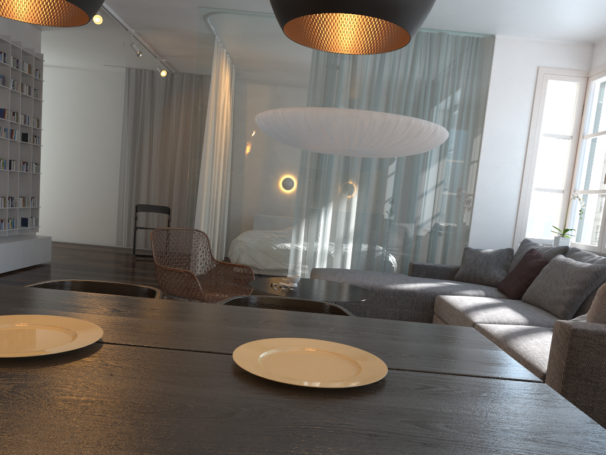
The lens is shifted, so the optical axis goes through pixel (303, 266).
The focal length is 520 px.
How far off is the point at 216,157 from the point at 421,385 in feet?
14.5

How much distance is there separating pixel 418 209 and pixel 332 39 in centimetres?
413

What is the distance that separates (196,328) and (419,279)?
3530 millimetres

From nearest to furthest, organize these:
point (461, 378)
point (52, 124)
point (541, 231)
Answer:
point (461, 378) < point (52, 124) < point (541, 231)

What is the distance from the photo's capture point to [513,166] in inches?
205

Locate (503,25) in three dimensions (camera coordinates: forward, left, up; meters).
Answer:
(4.78, -1.84, 2.20)

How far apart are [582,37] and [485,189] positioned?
1.61 m

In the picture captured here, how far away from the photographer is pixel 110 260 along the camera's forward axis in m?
7.10

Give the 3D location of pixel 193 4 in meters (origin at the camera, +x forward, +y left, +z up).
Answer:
(4.97, 1.04, 2.49)

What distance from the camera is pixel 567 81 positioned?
509 centimetres

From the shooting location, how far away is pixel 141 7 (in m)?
5.19

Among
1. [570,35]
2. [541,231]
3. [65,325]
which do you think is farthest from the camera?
[541,231]

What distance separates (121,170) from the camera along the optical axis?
8137 mm

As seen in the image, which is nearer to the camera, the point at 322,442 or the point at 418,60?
the point at 322,442

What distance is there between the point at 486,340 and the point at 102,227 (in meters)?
8.03

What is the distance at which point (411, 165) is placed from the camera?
520 centimetres

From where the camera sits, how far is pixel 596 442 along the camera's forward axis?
0.93m

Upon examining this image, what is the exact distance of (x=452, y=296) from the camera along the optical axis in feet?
13.3

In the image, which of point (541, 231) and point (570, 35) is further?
point (541, 231)

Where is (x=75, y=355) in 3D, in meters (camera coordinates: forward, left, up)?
(1.14, 0.49, -0.19)

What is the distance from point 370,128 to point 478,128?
2244 millimetres

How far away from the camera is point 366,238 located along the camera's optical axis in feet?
17.4

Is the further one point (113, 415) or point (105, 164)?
point (105, 164)
